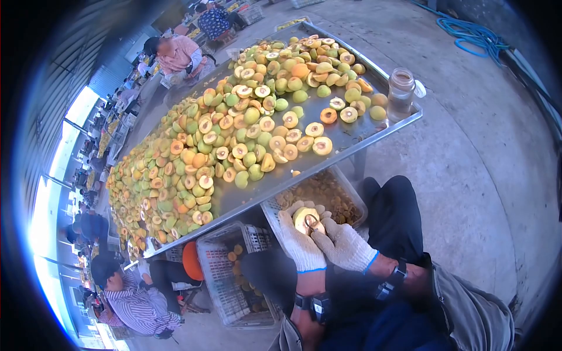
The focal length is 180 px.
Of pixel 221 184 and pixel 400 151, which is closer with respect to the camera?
pixel 221 184

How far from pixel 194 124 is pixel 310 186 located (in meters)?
0.658

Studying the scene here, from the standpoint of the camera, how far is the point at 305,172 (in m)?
0.582

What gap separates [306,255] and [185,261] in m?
1.048

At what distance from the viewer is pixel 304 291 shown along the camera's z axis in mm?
324

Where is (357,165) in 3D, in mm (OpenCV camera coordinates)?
(341, -85, 985)

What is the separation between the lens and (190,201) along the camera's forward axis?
0.688m

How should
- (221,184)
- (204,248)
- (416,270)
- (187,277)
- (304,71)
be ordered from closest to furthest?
(416,270)
(304,71)
(221,184)
(204,248)
(187,277)

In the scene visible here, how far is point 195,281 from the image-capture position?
3.385 ft

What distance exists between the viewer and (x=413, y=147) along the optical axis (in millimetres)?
941

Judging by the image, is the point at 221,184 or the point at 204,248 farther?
the point at 204,248

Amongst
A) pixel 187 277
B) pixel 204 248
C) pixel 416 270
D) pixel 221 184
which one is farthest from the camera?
pixel 187 277

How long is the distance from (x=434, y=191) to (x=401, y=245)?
67.6cm

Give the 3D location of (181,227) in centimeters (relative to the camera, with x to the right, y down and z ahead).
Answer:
(-51.9, 20.8, 66.4)

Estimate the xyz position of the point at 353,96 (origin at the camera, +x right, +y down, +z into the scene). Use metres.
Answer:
(0.207, -0.313, 0.597)

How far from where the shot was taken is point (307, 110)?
0.723 meters

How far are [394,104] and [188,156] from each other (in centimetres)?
82.1

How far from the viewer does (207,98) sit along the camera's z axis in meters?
0.648

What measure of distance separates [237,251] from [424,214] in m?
1.115

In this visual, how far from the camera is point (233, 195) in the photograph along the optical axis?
70.9 cm

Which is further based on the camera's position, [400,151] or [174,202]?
[400,151]

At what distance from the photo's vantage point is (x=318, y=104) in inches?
27.95

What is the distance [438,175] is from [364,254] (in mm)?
897
